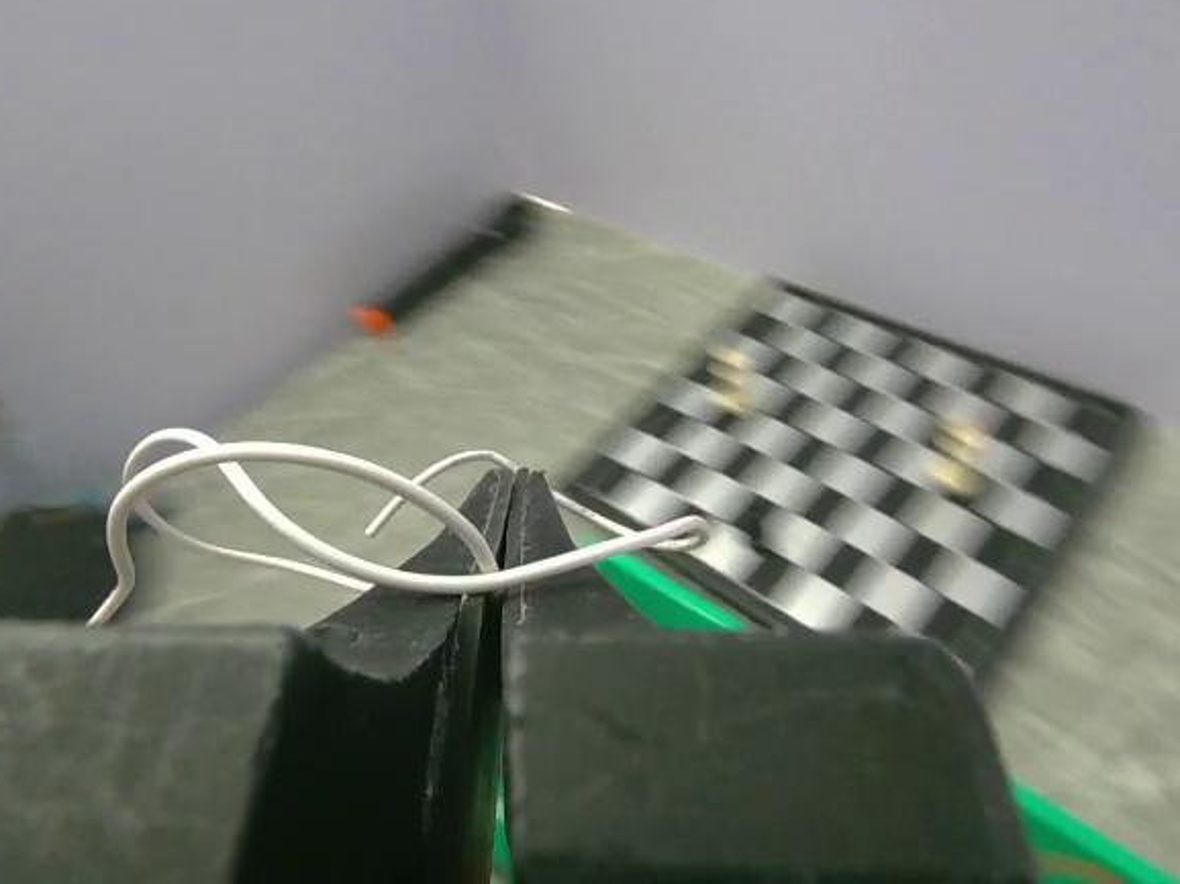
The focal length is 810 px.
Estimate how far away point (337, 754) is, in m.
0.041
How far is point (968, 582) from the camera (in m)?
0.518
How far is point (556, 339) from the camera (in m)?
0.804
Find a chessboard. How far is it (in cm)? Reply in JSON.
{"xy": [815, 476], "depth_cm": 60.1}
